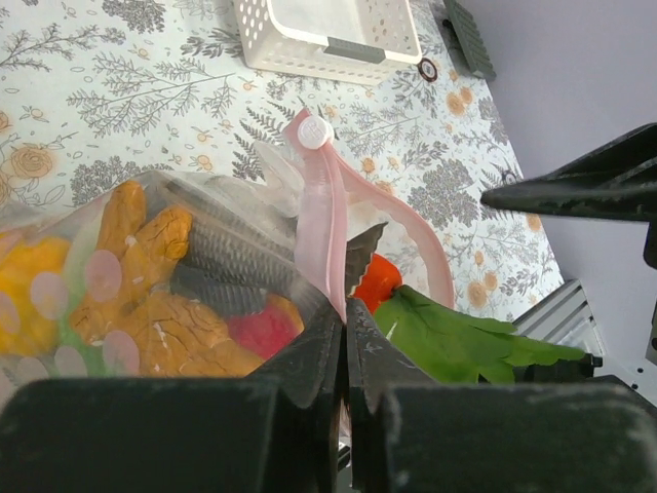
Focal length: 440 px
Of the two, point (72, 108) and point (549, 109), the farther is point (549, 109).
Of the two, point (470, 203) and point (127, 337), the farther is point (470, 203).
Of the two, point (10, 38) and point (46, 329), the farther is point (10, 38).
The distance from the camera to point (139, 303) comes out to 0.225 m.
The 3D distance between point (139, 303) and point (10, 38) comes to 0.308 m.
Measured point to point, point (46, 329) and point (470, 203) are 0.558 m apart.
